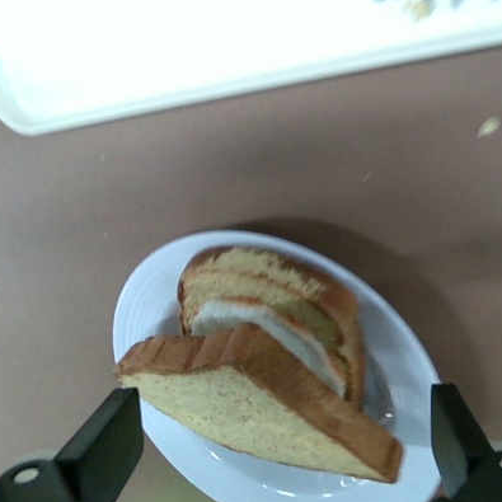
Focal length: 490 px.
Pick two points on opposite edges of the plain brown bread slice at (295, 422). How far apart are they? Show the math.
True size ≈ 12.5 cm
Edge pixels: (157, 336), (391, 482)
Size in pixels = √((391 − 157)² + (482 − 336)²) = 276 px
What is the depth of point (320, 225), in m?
0.277
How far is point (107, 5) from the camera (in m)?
0.274
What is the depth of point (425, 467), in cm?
26.5
